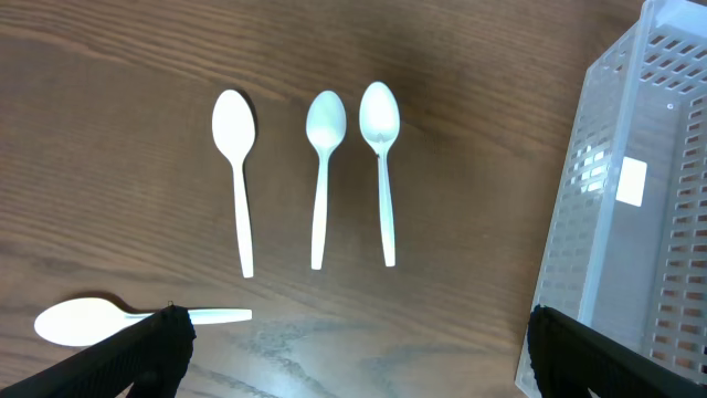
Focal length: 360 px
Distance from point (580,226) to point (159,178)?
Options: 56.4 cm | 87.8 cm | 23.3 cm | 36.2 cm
36.2 cm
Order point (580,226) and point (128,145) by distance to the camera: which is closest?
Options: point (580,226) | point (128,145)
point (580,226)
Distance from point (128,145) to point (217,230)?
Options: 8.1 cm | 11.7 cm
11.7 cm
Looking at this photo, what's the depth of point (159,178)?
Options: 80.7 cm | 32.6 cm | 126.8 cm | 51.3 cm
32.6 cm
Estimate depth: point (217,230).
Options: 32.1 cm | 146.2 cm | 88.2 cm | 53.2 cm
32.1 cm
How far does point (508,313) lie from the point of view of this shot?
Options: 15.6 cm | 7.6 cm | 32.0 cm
32.0 cm
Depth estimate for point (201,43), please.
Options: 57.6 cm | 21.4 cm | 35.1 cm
35.1 cm
